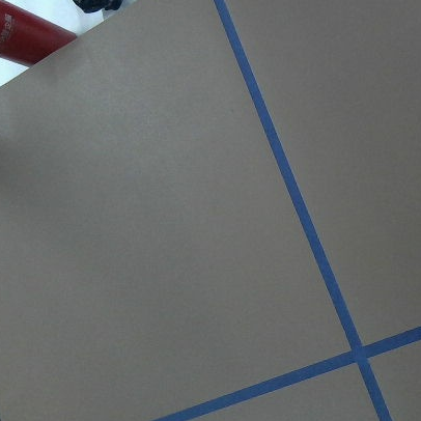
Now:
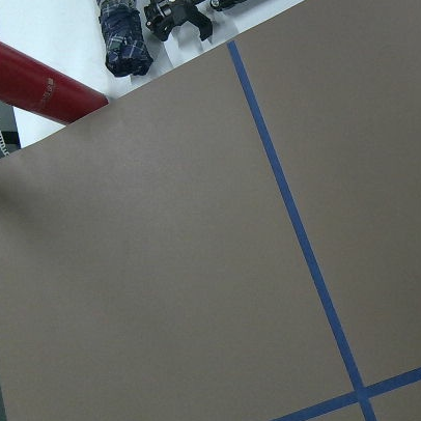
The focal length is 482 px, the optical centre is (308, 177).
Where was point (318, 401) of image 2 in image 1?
[313, 362]
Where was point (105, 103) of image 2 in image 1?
[71, 40]
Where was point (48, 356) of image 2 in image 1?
[26, 316]
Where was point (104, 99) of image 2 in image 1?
[72, 36]
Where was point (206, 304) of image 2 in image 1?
[189, 259]
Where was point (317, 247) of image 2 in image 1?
[308, 195]
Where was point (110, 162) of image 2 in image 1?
[78, 106]
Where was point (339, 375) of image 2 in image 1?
[335, 334]
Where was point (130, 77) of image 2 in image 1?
[102, 12]
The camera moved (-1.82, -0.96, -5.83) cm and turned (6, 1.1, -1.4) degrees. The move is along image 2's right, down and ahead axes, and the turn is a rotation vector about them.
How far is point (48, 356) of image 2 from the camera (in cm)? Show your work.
In image 1: (26, 316)
Lens distortion: small
Without the rotation = (26, 316) rotated by (-6, -1.1, 1.4) degrees = (-1, 367)
Disparity in x = -1 - 48 = -49 px
Pixels from centre = -1 - 308 = -309 px
Depth = (focal length × move right - pixels from centre × move ahead) / disparity = (482 × (-1.82) - (-309) × (-5.83)) / (-49) = (-877.24 - 1801.47) / (-49) = -2678.71 / (-49) = 54.7 cm
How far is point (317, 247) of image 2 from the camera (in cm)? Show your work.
In image 1: (308, 195)
Lens distortion: small
Without the rotation = (308, 195) rotated by (-6, -1.1, 1.4) degrees = (298, 246)
Disparity in x = 298 - 317 = -19 px
Pixels from centre = 298 - 308 = -10 px
Depth = (focal length × move right - pixels from centre × move ahead) / disparity = (482 × (-1.82) - (-10) × (-5.83)) / (-19) = (-877.24 - 58.3) / (-19) = -935.54 / (-19) = 49.2 cm
